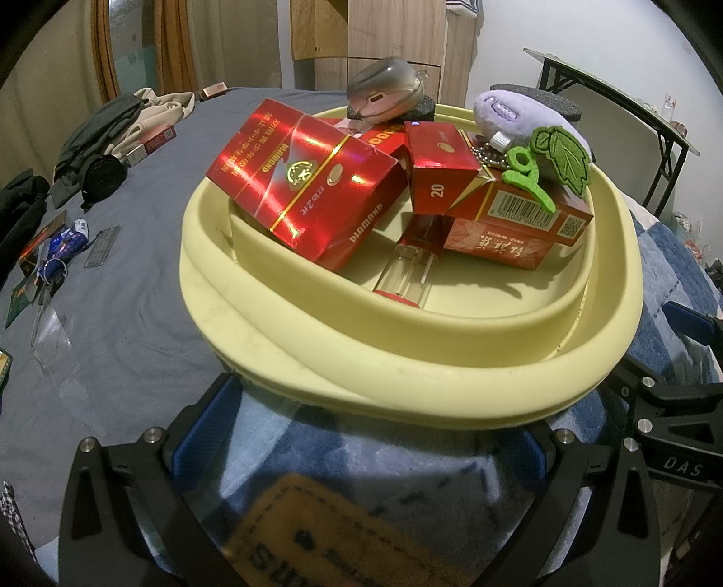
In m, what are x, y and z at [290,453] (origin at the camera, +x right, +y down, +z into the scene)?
(-0.024, 0.054, 0.088)

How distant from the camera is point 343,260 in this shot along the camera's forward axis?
0.361 ft

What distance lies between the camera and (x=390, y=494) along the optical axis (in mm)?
79

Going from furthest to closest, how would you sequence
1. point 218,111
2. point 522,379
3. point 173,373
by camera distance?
1. point 218,111
2. point 173,373
3. point 522,379

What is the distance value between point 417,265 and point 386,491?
0.314ft

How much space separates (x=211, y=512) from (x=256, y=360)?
0.215ft

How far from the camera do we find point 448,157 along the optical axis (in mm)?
91

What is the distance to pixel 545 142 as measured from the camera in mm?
80

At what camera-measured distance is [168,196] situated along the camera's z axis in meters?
0.200

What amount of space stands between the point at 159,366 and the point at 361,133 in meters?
0.159

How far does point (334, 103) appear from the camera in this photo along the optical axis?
1.051 feet

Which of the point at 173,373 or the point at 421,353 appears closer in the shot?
the point at 421,353

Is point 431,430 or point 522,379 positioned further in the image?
point 431,430

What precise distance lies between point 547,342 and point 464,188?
6.4 cm

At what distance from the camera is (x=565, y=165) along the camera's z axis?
8.0 cm

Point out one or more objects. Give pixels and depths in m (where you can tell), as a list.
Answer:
- grey sheet (113, 294)
- red box (154, 142): 0.283 m
- green felt leaf (565, 156): 0.079 m
- grey computer mouse (384, 88): 0.126 m
- red cap (423, 234): 0.132 m
- pale yellow oval basin (407, 384): 0.066 m

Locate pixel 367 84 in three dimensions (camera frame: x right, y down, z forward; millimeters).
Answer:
(6, -124, 127)

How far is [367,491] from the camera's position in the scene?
80 millimetres
